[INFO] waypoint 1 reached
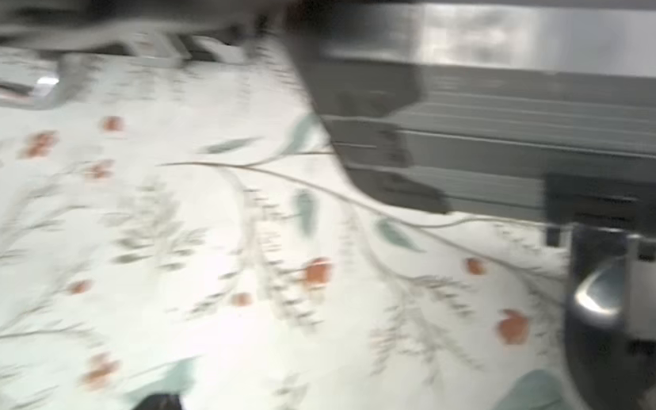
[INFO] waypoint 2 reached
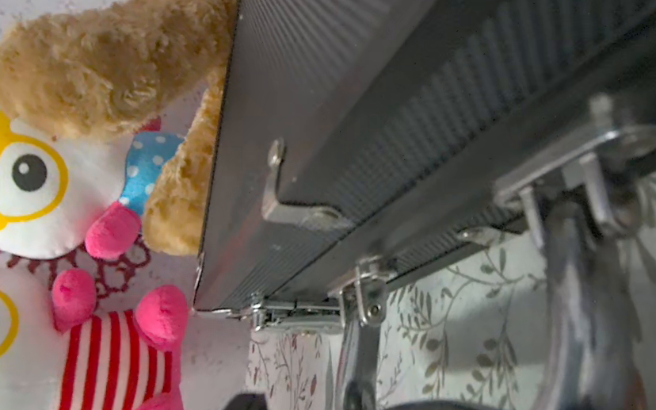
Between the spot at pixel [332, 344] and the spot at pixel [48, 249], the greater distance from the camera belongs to the spot at pixel [48, 249].
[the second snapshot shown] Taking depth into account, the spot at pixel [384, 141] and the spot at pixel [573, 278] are 0.03 metres apart.
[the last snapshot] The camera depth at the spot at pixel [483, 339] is 0.15 metres.
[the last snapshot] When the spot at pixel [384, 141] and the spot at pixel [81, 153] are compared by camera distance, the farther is the spot at pixel [81, 153].
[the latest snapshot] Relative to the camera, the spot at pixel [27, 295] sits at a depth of 0.41 metres.
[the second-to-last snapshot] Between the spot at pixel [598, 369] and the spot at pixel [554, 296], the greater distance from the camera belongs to the spot at pixel [554, 296].
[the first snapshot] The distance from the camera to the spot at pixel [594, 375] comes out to 0.15 metres.
